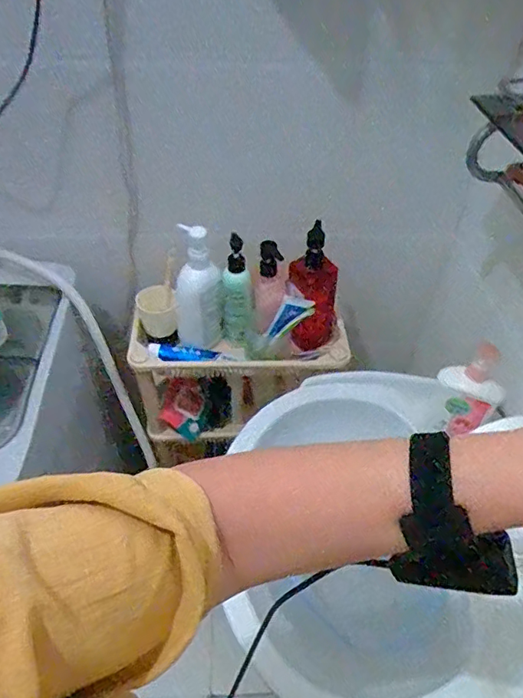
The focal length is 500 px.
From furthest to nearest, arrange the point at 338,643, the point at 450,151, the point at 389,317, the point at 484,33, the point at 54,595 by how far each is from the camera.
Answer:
the point at 389,317 → the point at 450,151 → the point at 484,33 → the point at 338,643 → the point at 54,595

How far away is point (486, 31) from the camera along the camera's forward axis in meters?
0.721

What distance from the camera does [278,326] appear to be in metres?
0.836

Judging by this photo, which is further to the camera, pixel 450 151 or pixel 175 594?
pixel 450 151

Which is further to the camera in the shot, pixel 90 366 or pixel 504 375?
pixel 90 366

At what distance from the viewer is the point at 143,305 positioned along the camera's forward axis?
90.2 centimetres

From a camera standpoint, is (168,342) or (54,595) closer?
(54,595)

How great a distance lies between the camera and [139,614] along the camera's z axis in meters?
0.232

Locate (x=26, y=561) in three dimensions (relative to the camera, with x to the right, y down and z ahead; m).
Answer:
(-0.094, 0.085, 0.201)

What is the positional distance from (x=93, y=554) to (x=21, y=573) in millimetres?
34

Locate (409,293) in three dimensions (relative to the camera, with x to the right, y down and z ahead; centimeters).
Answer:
(32.4, -12.1, 109.2)

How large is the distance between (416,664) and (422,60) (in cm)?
84.6

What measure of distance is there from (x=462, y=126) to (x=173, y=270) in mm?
547

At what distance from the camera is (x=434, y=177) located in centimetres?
91.9

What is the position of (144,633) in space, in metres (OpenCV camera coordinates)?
(-0.056, 0.136, 0.239)

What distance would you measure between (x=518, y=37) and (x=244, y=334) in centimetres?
62.1

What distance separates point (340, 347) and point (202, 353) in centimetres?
25.4

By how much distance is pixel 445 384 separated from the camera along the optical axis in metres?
0.767

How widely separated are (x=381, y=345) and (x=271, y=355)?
39.8cm

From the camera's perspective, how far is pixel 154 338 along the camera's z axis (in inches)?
37.23

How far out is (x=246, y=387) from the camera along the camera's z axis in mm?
1002

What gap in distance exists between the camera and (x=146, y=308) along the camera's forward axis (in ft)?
2.964

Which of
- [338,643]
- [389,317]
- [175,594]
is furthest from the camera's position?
[389,317]
